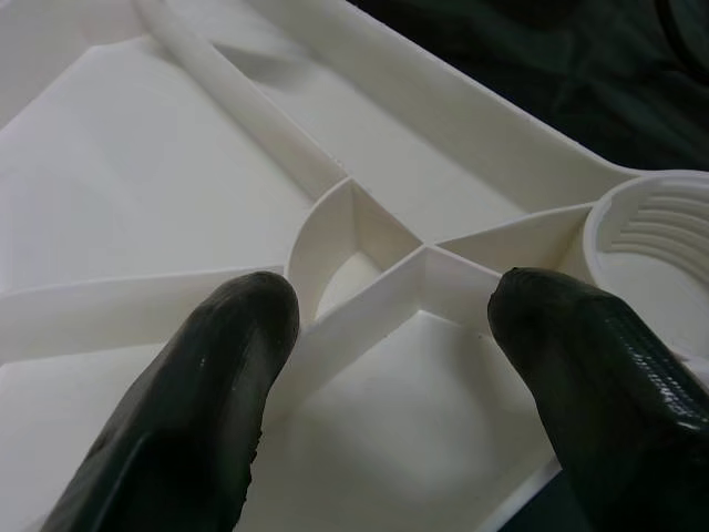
Between the surface at <224, 354> and the surface at <469, 159>, the one that comes first in depth is the surface at <224, 354>.
In camera coordinates, the surface at <256, 427> has a depth of 0.08 m.
The nearer to the camera, of the surface at <417, 454> and the surface at <240, 147>, is the surface at <417, 454>.
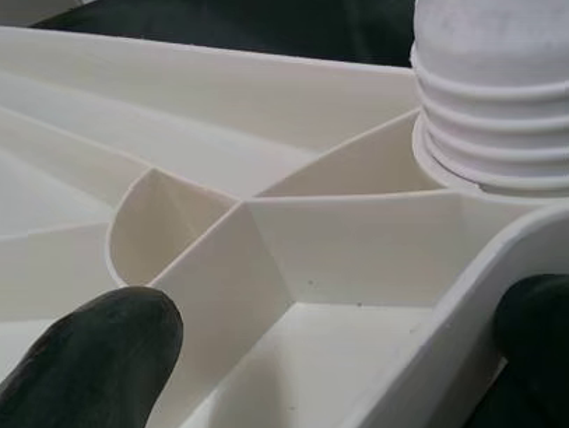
Between the surface at <171, 218> and the surface at <53, 346>, the one that comes first in depth is the surface at <53, 346>.
In camera coordinates, the surface at <484, 175> has a depth of 0.10 m.
The nearer to the camera, of the surface at <83, 183> and the surface at <169, 223>, is the surface at <169, 223>.
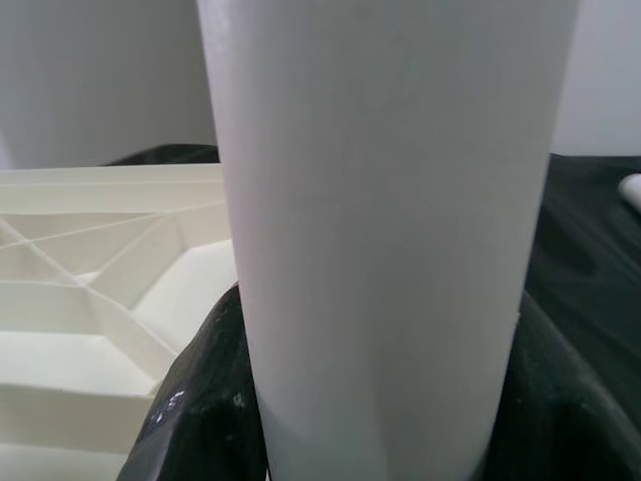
In camera coordinates, the surface at <411, 364> has a depth of 0.05 m.
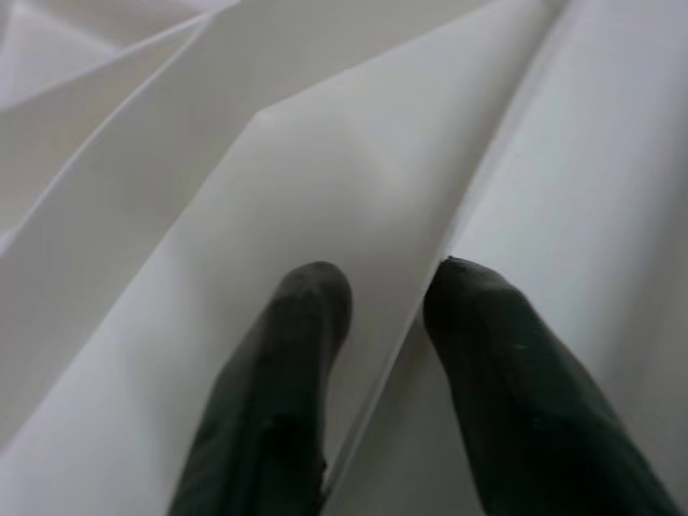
In camera coordinates, the surface at <357, 132> has a depth of 0.14 m.
